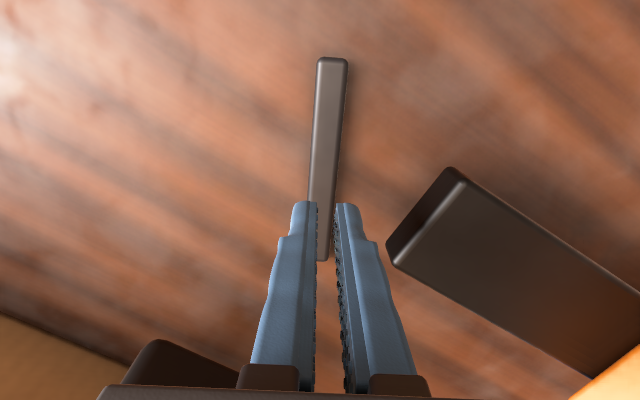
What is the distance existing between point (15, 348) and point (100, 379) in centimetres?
6.1

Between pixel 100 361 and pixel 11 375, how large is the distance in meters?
0.052

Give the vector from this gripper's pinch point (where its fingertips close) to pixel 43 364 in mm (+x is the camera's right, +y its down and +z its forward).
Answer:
(-201, 109, 74)

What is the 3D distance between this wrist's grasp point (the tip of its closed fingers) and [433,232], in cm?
5.5

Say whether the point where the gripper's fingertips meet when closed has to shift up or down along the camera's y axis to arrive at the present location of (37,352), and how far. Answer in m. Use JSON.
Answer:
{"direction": "down", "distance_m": 0.102}

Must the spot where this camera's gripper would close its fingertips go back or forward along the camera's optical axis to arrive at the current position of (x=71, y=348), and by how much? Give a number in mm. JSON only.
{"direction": "forward", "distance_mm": 92}

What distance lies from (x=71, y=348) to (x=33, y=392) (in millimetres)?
37

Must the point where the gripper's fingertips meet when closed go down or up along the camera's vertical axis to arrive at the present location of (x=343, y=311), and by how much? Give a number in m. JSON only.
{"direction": "down", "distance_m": 0.024}

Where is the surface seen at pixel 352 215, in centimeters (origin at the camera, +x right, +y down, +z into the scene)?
(1.4, 0.7, 15.0)

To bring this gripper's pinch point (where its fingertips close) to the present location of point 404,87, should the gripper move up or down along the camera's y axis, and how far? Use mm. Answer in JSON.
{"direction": "up", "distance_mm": 74}

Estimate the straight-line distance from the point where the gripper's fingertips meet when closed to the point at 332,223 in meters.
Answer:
0.055

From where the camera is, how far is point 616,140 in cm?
20.7

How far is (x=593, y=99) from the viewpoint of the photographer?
0.198m

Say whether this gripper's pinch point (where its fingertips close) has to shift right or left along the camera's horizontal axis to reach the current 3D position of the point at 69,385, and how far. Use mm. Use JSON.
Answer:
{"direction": "left", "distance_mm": 181}

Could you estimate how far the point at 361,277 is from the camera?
0.106m

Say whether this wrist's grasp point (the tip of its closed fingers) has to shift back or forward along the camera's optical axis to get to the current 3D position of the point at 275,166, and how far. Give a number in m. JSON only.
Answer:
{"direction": "forward", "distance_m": 0.046}

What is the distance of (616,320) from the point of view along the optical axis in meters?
0.192

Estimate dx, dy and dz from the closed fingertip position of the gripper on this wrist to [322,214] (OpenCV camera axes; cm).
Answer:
(-0.1, 0.1, 4.8)

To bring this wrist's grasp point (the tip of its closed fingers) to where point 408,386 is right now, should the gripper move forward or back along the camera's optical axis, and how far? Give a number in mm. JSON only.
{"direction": "back", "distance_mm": 98}

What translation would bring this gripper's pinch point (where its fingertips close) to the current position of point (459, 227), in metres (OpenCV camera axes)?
(0.067, 0.005, 0.002)
